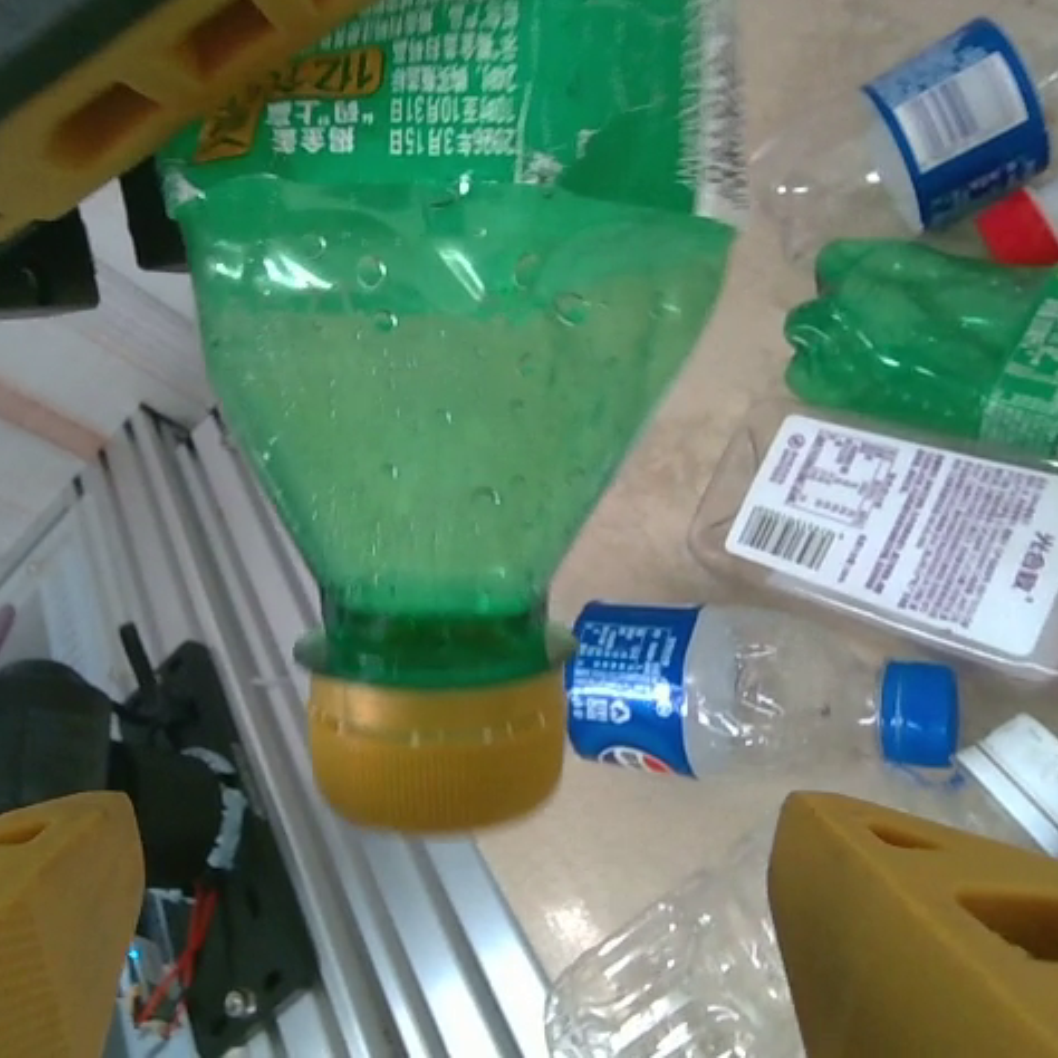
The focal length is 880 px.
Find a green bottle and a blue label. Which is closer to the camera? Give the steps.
Green bottle: pixel (1039, 360), depth ≈ 25.4 cm
Blue label: pixel (958, 108), depth ≈ 28.7 cm
Compare the depths: 25.4 < 28.7
Closer: green bottle
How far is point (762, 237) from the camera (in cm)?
37.8
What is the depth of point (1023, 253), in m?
0.288
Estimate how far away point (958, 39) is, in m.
0.293
